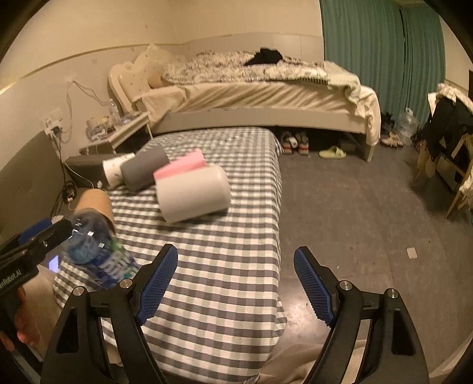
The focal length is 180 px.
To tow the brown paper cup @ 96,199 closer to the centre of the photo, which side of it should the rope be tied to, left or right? right
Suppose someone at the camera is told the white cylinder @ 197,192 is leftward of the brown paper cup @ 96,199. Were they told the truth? no
